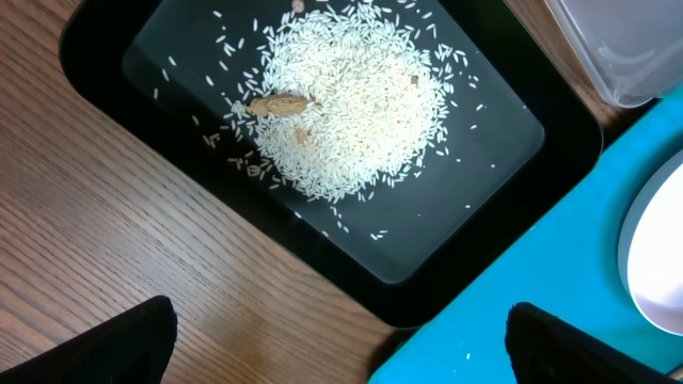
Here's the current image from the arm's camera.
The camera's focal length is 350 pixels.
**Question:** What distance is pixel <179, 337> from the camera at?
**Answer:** 0.272 metres

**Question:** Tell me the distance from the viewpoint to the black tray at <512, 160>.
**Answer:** 0.252 metres

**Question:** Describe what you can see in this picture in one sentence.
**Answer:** A black tray holding a scattered pile of white rice-like grains and a few brown pieces sits on a wood-grain surface, with a bright blue sheet or mat, a round white object and a clear plastic container partly in view on the right, and two dark gripper fingers at the bottom.

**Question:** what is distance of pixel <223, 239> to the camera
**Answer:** 0.251 metres

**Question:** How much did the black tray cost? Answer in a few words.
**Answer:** Can't tell from the photo.

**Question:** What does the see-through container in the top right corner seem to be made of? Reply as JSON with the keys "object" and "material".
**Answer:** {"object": "see-through container", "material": "plastic"}

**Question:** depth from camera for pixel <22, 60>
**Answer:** 0.203 metres

